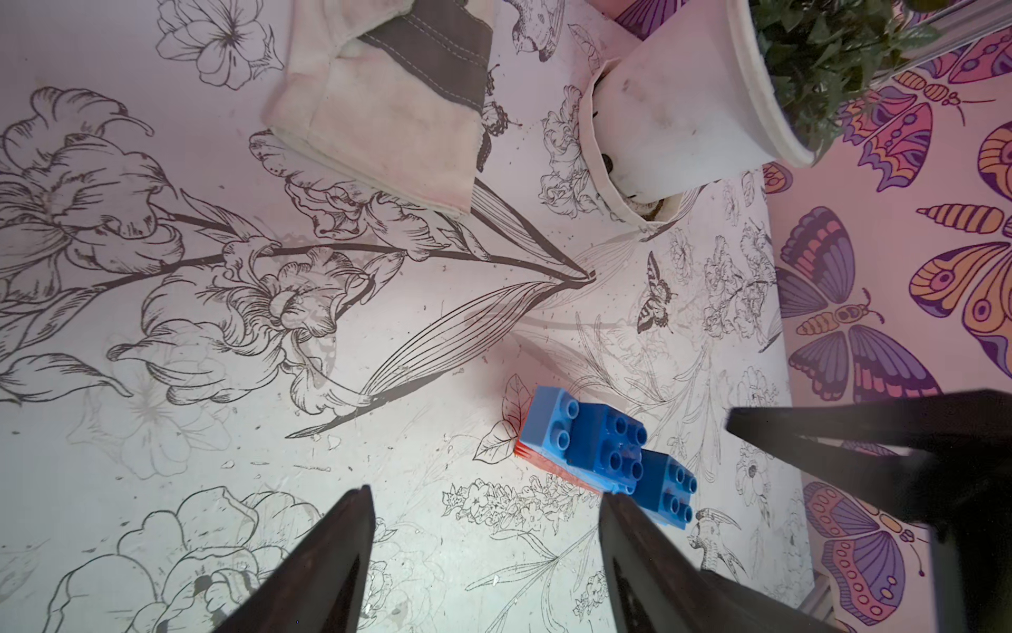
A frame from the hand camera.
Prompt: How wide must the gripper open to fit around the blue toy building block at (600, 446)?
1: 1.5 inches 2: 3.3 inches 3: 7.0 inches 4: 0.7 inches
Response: 1

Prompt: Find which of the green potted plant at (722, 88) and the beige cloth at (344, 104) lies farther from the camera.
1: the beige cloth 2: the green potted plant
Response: 2

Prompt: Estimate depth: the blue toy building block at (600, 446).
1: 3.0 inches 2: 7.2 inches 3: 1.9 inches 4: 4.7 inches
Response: 2

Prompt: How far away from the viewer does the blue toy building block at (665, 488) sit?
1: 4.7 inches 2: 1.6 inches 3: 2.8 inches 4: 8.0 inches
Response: 4

